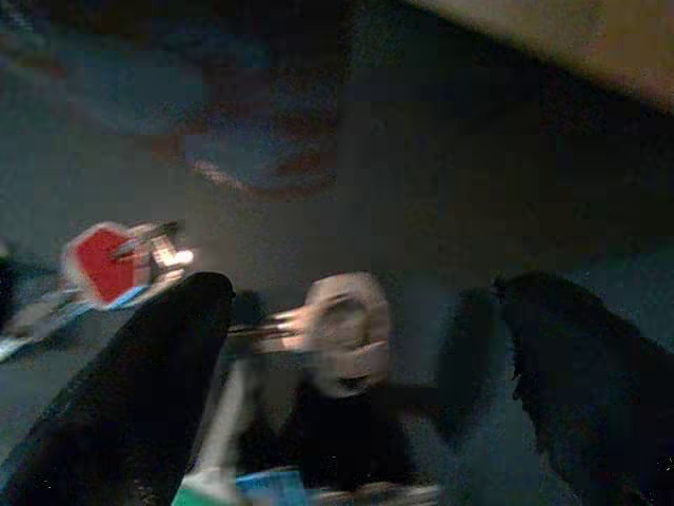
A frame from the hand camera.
[request] the depth at point (302,452)?
[reply] 4.2 inches
[request] Where along the depth axis is the red-capped key @ (105,263), counting from the camera?
[reply] 4.4 inches
[request] How far is point (197,82) from me, looking through this camera?
[reply] 4.8 inches
[request] Is point (444,470) at less than 2 inches from the camera? Yes or no?
[reply] no
[request] Point (263,346) — depth?
[reply] 4.4 inches
[request] What's the distance from my viewpoint to point (392,66)?
[reply] 4.6 inches
